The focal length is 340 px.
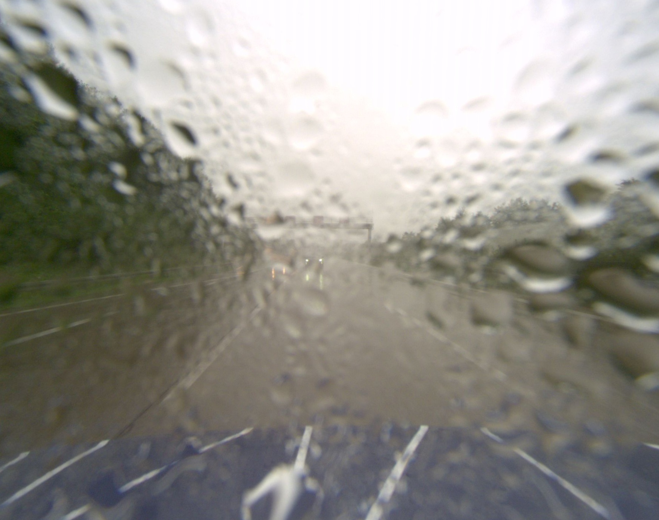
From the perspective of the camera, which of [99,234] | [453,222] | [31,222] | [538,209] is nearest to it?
[31,222]

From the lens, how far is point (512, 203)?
53.4 metres

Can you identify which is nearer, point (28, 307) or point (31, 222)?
point (28, 307)

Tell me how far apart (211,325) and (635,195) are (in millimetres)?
41143

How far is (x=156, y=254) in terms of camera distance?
1273 inches

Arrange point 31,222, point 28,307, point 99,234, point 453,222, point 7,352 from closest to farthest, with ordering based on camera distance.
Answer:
point 7,352, point 28,307, point 31,222, point 99,234, point 453,222

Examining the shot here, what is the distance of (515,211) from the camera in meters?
52.3

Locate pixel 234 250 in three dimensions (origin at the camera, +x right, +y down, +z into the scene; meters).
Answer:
(-17.37, -1.75, 60.24)

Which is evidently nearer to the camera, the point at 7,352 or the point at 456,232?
the point at 7,352

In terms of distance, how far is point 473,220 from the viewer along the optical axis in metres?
66.1

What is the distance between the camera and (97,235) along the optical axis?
20952 millimetres

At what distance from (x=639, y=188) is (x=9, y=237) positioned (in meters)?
48.2

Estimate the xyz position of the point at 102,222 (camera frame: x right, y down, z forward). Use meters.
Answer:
(-14.27, -2.37, 20.43)

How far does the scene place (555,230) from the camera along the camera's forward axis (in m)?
26.7

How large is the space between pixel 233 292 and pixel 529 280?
11.3m

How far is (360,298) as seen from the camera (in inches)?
487

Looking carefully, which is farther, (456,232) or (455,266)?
(456,232)

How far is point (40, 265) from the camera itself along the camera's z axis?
57.0 feet

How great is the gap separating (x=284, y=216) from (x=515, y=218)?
33604 mm

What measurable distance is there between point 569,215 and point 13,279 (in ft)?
175

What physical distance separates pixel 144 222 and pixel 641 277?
121 ft

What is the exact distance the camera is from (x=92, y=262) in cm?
2126

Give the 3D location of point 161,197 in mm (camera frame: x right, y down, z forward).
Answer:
(-30080, -11093, 58587)
